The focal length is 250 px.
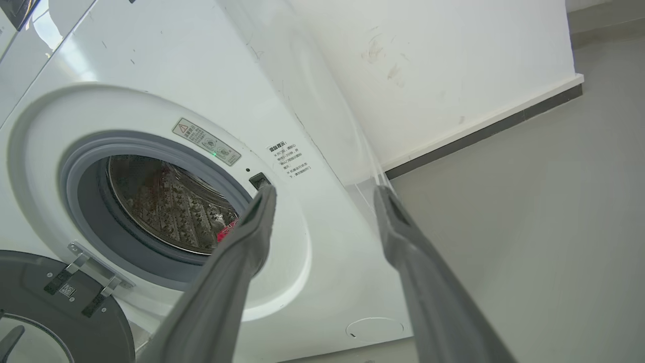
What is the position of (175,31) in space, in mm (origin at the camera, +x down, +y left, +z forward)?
(-137, 135, 226)

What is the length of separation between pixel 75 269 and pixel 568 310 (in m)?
0.90

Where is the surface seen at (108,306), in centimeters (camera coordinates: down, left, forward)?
(24.7, 41.0, 45.7)

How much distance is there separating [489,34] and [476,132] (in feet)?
1.01

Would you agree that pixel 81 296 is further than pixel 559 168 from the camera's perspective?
No

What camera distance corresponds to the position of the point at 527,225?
57.0cm

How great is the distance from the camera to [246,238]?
82 mm

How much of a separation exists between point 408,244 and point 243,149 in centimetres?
26.9

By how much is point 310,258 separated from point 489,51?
79.5 centimetres

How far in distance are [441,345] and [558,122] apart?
1005mm

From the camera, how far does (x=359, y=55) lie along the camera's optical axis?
760 mm

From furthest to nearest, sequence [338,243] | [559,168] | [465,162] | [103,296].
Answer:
[465,162] > [559,168] > [103,296] > [338,243]

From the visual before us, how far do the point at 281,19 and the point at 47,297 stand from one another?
0.62m

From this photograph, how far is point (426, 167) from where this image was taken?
3.086 ft

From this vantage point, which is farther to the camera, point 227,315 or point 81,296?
point 81,296

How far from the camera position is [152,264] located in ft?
1.61

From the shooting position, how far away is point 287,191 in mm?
317

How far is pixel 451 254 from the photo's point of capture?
0.63m

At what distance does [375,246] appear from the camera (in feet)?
1.20

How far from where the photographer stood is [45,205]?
395 millimetres

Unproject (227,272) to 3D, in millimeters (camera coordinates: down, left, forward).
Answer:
(27, 27, 71)

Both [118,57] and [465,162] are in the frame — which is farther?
[465,162]

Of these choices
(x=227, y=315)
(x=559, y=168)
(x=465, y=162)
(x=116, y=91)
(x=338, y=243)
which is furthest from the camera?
(x=465, y=162)
